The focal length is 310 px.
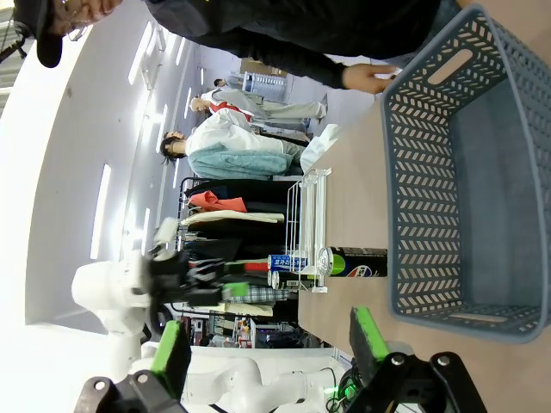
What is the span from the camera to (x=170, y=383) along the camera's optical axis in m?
0.10

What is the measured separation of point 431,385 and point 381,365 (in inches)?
0.78

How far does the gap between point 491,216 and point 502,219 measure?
2.6 cm

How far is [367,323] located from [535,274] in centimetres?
30.2

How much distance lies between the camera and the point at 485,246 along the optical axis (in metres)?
0.37

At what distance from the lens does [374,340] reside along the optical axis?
0.371 ft

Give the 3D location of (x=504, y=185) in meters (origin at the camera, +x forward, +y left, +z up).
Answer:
(0.324, -0.301, 0.040)

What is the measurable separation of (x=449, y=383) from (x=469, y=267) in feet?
1.29

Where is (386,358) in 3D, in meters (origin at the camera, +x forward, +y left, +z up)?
(0.099, -0.041, -0.051)

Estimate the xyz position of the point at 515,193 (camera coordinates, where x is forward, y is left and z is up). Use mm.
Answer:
(306, -303, 29)

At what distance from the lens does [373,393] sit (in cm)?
8.5

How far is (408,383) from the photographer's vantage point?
0.09 m

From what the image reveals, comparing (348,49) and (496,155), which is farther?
(348,49)

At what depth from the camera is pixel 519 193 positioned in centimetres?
29.5

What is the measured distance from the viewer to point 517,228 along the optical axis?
0.976 feet

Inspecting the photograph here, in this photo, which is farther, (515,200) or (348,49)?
(348,49)

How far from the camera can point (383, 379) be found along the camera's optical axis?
9.1 cm

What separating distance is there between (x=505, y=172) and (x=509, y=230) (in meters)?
0.07

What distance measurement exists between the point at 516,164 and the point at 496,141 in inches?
2.06

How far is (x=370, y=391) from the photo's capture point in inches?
3.40
